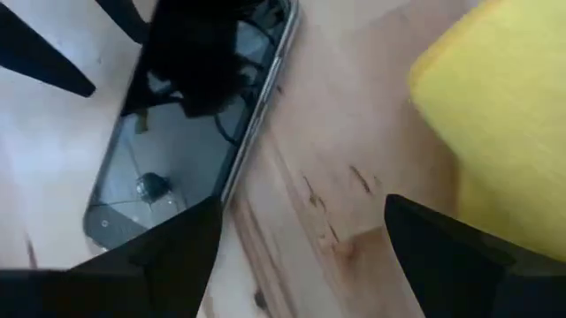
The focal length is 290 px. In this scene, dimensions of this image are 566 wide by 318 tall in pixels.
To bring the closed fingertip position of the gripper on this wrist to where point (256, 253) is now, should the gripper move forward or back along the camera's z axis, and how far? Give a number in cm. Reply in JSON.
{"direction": "forward", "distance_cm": 2.4}

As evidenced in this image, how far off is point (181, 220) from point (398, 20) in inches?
4.46

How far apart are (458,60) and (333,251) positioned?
85 mm

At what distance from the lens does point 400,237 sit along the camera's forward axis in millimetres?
95

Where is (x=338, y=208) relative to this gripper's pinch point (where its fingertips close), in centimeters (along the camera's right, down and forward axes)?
(1.3, 0.3, 1.3)

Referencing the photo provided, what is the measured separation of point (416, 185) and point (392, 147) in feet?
0.06

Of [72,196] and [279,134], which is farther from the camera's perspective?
[72,196]

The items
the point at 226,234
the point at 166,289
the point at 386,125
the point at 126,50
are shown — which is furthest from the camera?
the point at 126,50

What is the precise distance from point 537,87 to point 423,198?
0.06 meters

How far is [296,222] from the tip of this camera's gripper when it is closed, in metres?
0.02

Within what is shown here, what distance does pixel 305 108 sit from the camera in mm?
128

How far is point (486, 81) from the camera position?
0.07 m

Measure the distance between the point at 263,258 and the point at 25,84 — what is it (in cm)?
19.3

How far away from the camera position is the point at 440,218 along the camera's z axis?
0.08 metres

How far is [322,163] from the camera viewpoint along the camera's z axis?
0.12 meters

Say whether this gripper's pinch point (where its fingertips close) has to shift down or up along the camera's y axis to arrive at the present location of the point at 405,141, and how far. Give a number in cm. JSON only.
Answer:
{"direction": "up", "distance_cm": 2.6}

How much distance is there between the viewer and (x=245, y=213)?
0.14m

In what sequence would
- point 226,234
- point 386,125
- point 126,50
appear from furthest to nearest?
1. point 126,50
2. point 226,234
3. point 386,125

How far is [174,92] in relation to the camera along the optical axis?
0.14m

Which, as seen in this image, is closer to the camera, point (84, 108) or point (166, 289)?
point (166, 289)

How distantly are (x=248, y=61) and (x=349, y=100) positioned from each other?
0.159 ft

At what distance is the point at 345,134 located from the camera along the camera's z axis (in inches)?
4.83

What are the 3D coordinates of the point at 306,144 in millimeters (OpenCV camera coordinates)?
(11, -7, 128)

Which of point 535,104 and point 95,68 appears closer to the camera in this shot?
point 535,104

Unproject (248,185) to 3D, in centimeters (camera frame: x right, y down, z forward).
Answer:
(-1.7, 1.3, 13.6)

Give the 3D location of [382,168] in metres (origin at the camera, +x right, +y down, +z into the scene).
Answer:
(0.041, 0.004, 0.118)

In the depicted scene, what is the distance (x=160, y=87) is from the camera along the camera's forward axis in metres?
0.14
